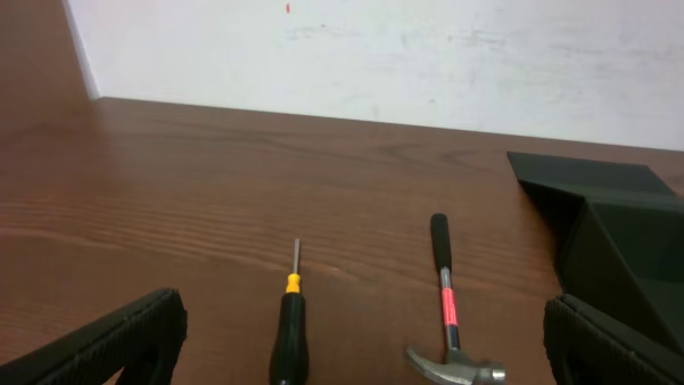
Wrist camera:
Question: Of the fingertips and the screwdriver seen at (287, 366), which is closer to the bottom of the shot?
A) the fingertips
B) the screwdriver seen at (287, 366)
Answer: B

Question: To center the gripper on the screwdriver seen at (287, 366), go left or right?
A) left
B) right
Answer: A

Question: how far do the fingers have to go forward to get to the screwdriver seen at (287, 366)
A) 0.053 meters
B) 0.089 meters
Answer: B

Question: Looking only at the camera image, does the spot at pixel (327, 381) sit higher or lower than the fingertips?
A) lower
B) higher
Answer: A

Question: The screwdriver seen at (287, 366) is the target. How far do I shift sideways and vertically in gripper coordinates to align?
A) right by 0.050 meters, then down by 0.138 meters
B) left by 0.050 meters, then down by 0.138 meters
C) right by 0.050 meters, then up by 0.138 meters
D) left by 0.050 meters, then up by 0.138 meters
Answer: B

